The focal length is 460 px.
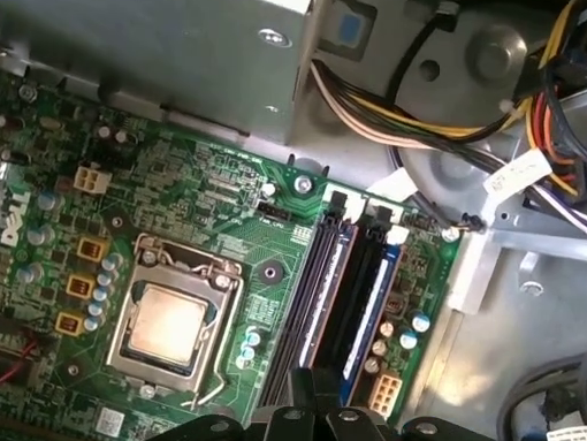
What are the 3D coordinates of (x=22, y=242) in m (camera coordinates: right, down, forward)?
(-0.128, 0.010, 0.207)

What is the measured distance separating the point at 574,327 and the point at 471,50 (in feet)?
0.49

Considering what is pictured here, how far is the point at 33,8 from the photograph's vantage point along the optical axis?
114 mm

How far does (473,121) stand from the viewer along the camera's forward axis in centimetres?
22.5

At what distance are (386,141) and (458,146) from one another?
3.4cm

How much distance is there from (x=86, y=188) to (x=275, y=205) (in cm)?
8.4

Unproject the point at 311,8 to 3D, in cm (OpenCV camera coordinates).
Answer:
(0.3, -3.2, 7.0)

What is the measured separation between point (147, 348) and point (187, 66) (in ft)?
0.45

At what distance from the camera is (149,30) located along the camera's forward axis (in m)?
0.10

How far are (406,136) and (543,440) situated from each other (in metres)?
0.17

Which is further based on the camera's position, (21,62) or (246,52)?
(21,62)

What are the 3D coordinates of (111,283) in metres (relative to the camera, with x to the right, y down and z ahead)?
(-0.085, 0.029, 0.206)

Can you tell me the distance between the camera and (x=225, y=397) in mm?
214

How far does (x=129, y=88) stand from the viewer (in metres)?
0.20

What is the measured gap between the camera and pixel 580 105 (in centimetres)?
16.3

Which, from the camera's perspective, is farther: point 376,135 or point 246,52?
point 376,135

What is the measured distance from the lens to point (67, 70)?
20.6 cm

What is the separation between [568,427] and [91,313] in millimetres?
235

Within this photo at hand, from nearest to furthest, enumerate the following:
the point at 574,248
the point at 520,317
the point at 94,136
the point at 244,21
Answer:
the point at 244,21 → the point at 574,248 → the point at 94,136 → the point at 520,317

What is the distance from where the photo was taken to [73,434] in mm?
211

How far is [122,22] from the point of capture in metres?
0.10

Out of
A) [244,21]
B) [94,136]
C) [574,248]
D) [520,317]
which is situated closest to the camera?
[244,21]

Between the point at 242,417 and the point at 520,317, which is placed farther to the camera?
the point at 520,317
